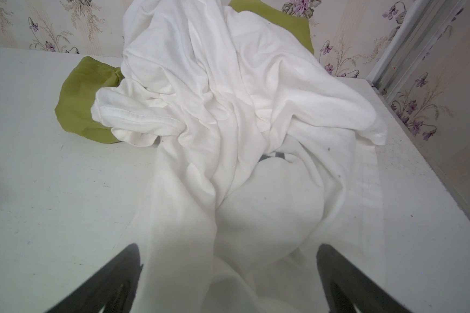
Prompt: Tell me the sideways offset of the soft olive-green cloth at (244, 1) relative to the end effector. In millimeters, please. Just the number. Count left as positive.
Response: -26

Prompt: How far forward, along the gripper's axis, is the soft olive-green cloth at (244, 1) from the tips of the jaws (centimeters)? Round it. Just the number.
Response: 23

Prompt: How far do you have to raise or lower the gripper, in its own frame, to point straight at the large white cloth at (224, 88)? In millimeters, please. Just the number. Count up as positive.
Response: 53

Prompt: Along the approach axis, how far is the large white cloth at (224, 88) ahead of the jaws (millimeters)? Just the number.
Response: 151

